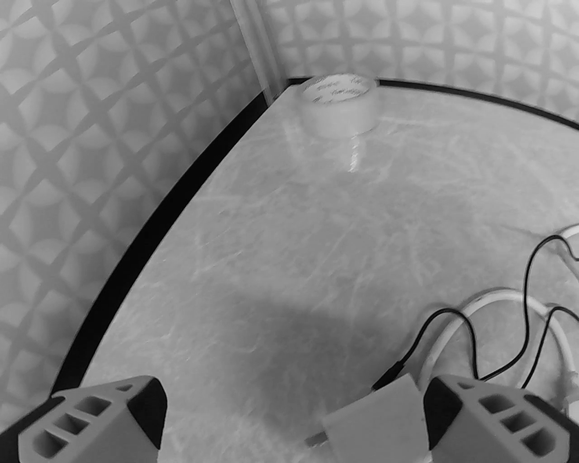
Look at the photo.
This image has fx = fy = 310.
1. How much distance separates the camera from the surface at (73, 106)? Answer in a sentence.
As far as I can tell, the surface at (73, 106) is 20.7 cm from the camera.
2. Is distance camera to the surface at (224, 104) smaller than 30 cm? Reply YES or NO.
NO
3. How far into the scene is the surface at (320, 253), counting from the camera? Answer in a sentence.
The estimated depth of the surface at (320, 253) from the camera is 22.9 cm.
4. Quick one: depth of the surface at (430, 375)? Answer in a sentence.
From the lens, the surface at (430, 375) is about 15.4 cm away.
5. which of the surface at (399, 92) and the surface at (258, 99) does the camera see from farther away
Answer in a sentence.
Of the surface at (399, 92) and the surface at (258, 99), the one farther from the camera is the surface at (258, 99).
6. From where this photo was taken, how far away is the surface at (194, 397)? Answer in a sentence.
Relative to the camera, the surface at (194, 397) sits at a depth of 18.4 cm.
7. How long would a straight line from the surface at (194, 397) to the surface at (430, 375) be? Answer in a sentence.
The real-world distance between the surface at (194, 397) and the surface at (430, 375) is approximately 15.7 cm.
